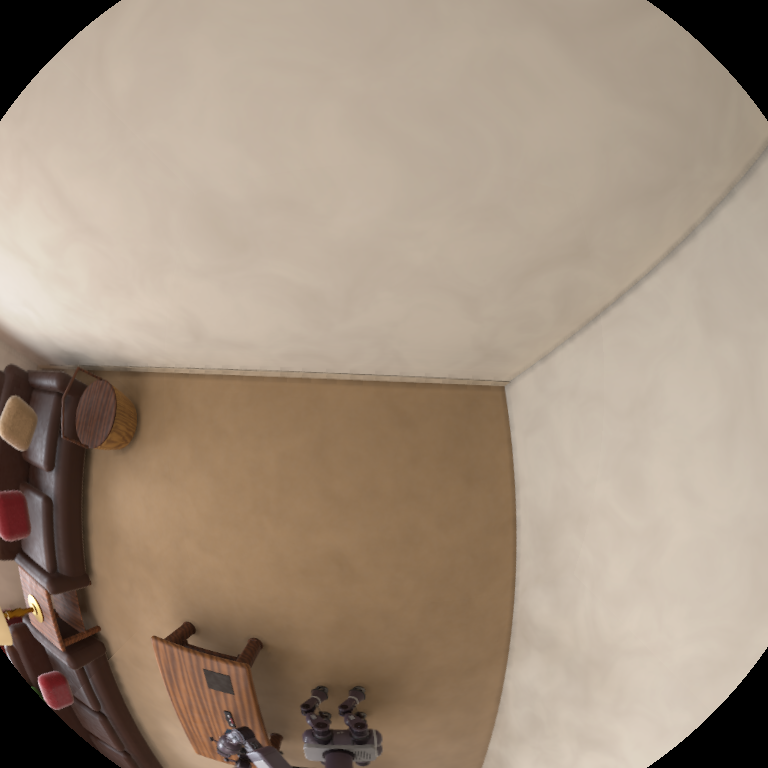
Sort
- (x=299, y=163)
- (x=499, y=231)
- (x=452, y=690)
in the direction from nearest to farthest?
(x=299, y=163) → (x=499, y=231) → (x=452, y=690)

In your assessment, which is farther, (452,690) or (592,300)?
(452,690)

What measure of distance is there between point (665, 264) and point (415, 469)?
6.170ft

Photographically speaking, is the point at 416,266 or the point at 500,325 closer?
the point at 416,266

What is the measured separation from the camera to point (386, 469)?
1.816 meters

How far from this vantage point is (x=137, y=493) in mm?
1434

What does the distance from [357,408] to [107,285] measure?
1726 millimetres

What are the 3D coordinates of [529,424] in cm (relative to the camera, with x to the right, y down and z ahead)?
(103.3, 28.8, 179.6)

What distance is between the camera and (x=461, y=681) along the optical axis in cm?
124.5

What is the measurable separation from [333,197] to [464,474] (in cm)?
182.9

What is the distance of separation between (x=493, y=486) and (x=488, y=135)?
2.034m

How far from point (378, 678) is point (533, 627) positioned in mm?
1170

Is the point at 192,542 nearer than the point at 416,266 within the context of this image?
No

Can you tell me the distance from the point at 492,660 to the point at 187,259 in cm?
317.9

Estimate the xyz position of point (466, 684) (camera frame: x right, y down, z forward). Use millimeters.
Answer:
(658, 2397, 1232)

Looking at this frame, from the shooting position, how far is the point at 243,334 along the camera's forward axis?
54.34 inches

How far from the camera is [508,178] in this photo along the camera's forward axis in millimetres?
584

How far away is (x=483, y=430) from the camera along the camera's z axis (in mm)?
2009

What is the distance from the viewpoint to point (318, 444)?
1811 millimetres

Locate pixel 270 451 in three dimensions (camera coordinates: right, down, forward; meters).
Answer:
(-0.762, 0.453, 1.743)

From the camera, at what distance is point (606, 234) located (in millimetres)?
687

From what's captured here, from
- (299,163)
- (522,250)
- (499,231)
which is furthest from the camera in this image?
(522,250)

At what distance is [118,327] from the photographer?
114.8cm
